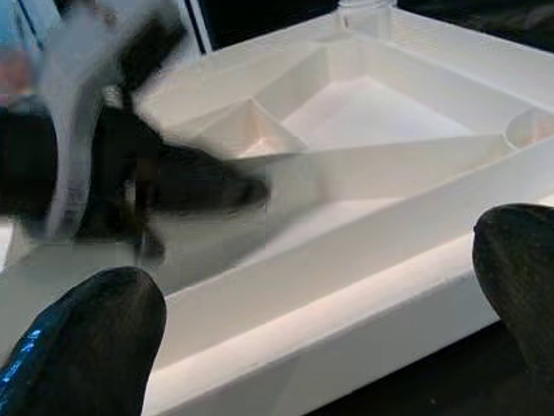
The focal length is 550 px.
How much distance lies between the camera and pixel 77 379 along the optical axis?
0.227 ft

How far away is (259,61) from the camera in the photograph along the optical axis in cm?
42.4

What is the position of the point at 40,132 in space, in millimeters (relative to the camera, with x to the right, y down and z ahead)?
(-89, -29, 201)

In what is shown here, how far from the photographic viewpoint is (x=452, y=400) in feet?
0.60

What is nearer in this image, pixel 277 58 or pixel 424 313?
pixel 424 313

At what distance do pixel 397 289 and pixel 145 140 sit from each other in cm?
11.6

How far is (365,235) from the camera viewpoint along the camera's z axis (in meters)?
0.20

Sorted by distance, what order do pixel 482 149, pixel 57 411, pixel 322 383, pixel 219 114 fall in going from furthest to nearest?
pixel 219 114 → pixel 482 149 → pixel 322 383 → pixel 57 411

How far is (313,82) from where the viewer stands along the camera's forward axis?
42.7 cm

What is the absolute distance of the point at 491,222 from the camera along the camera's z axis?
0.317ft

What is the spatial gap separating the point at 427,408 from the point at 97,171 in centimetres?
14.9

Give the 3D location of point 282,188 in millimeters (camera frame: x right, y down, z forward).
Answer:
(3, -10, 273)

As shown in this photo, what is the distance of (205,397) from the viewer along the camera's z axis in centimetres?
16.5

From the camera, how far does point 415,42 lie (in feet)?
1.42

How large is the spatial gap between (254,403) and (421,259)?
84mm

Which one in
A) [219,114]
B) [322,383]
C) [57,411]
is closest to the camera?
[57,411]

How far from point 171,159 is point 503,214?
16.0 centimetres

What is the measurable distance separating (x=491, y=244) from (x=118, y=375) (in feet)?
0.21

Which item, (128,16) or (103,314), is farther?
(128,16)

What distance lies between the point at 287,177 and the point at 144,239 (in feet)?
0.26

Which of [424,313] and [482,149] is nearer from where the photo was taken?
[424,313]

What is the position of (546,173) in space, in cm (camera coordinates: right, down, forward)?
(11.0, -1.4, 22.3)

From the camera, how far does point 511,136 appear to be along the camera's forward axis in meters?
0.27
